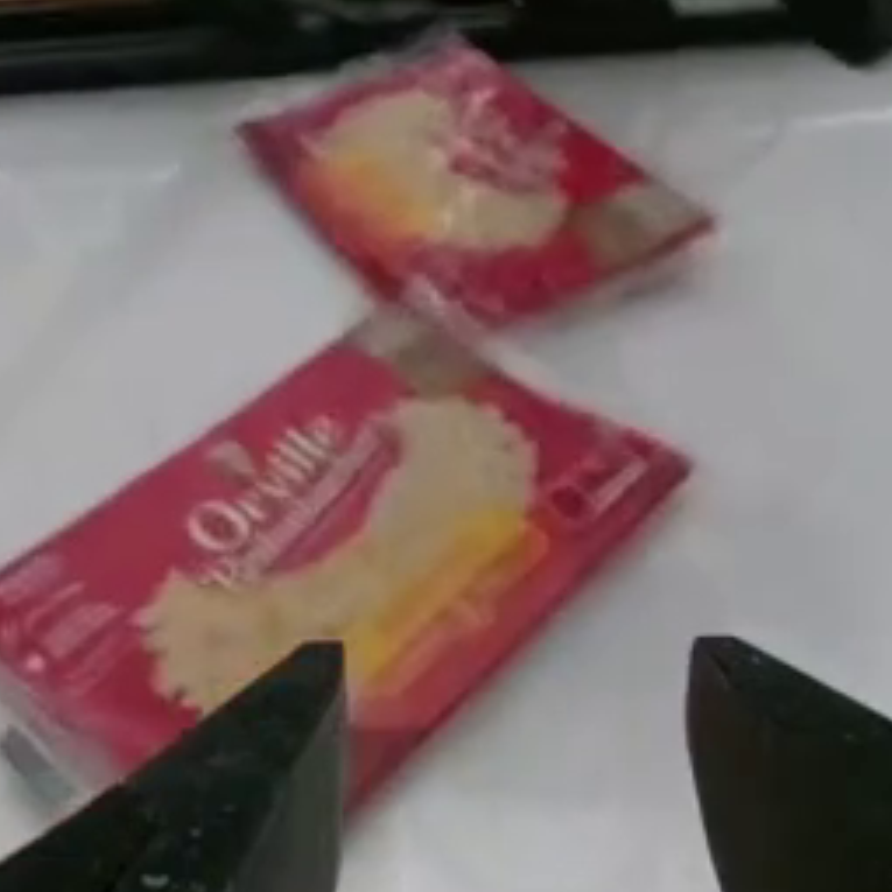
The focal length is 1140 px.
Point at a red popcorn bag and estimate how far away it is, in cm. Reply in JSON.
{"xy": [393, 512], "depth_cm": 28.1}
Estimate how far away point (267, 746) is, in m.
0.080
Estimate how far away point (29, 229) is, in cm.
40.2
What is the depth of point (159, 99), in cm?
46.5
